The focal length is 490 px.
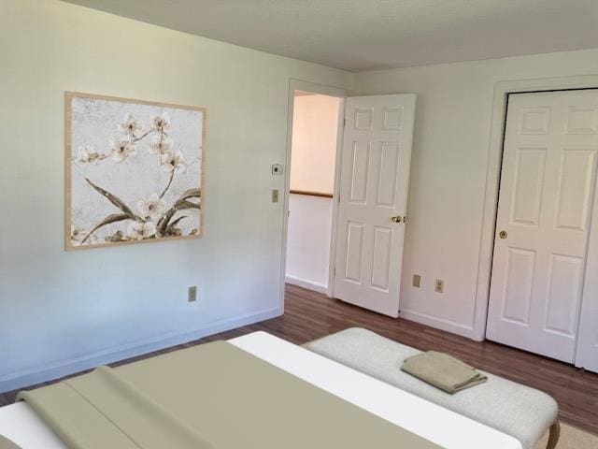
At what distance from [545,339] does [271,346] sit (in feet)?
7.81

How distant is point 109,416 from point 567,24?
3.01 meters

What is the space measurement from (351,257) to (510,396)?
2.67m

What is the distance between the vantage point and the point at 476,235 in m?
3.96

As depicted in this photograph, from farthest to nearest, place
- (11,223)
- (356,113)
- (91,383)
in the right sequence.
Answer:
(356,113) → (11,223) → (91,383)

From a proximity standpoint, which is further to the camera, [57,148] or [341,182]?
[341,182]

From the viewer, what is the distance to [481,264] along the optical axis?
3.94 m

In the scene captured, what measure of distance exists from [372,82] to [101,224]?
276cm

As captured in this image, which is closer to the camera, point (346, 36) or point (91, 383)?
point (91, 383)

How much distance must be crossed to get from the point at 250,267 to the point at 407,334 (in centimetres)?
142

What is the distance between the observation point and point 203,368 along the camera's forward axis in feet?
6.75

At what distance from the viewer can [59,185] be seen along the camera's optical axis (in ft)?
9.37

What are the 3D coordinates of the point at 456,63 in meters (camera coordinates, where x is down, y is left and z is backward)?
(-1.30, -1.27, -3.96)

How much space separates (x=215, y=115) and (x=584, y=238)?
9.09ft

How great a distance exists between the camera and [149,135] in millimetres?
3227

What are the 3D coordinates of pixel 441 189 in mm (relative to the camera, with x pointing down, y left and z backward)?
(-296, -1204, -4145)

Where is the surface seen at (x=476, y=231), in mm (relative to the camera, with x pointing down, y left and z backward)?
(56, -1435, -3953)

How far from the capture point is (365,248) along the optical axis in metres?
4.57

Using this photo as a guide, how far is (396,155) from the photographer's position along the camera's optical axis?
4273 mm

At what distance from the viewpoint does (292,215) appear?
17.9 feet

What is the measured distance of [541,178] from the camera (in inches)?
142

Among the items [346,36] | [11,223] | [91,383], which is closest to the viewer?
[91,383]

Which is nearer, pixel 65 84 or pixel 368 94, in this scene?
pixel 65 84
